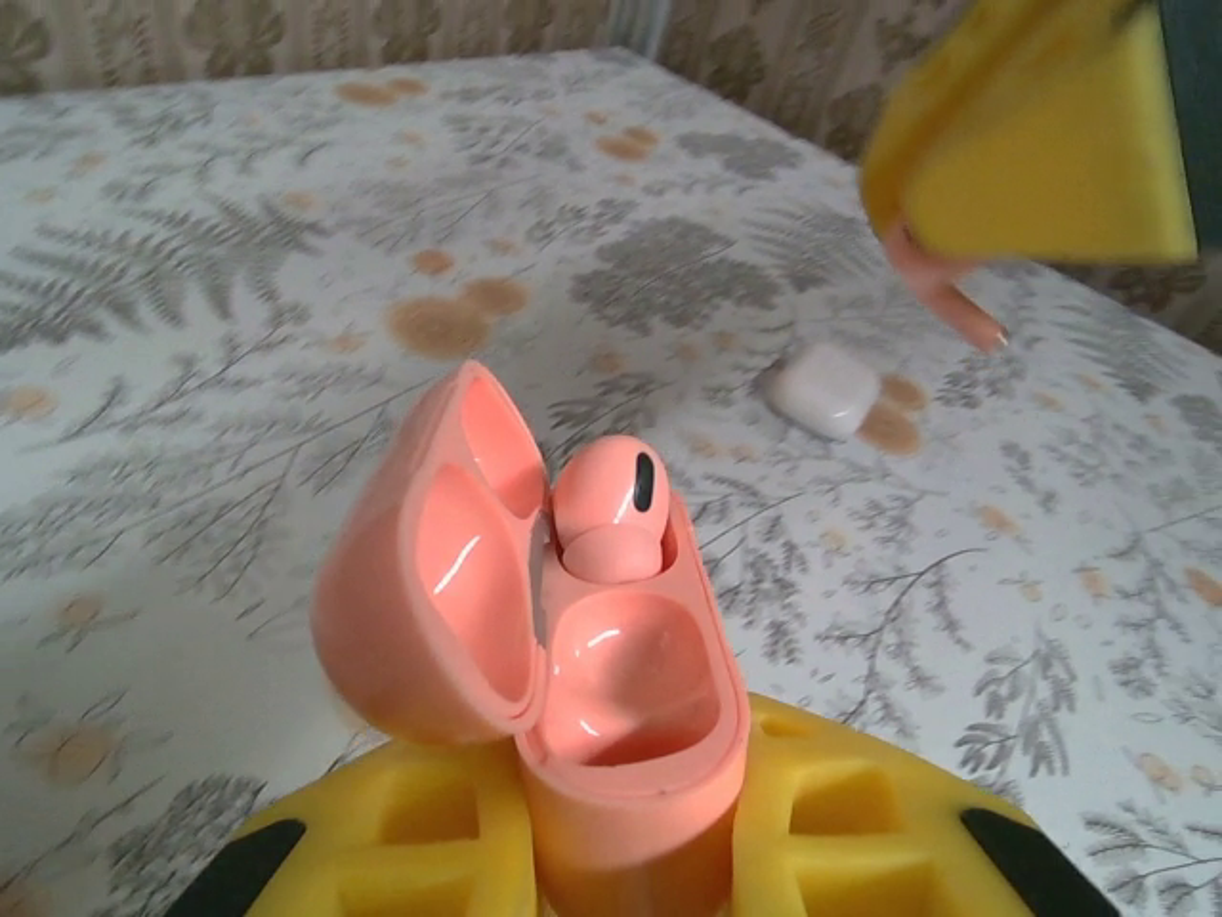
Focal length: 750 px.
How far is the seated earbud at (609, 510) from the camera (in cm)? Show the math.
Actual size ≈ 1.4 cm
Opposite edges: (552, 510), (667, 510)
Apparent size = 667 − 552 = 115 px
Distance from the camera = focal length × actual size ÷ apparent size = 750 × 1.4 ÷ 115 = 9.1 cm
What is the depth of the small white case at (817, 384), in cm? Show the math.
Actual size ≈ 4.7 cm
Opposite edges: (781, 363), (866, 414)
Apparent size = √((866 − 781)² + (414 − 363)²) = 99 px
Distance from the camera = focal length × actual size ÷ apparent size = 750 × 4.7 ÷ 99 = 35.6 cm
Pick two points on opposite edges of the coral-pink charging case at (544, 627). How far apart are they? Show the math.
Actual size ≈ 3.9 cm
Opposite edges: (358, 504), (743, 759)
Apparent size = √((743 − 358)² + (759 − 504)²) = 462 px
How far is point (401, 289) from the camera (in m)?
0.352
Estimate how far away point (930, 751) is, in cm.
24.0
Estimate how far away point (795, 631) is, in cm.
26.2
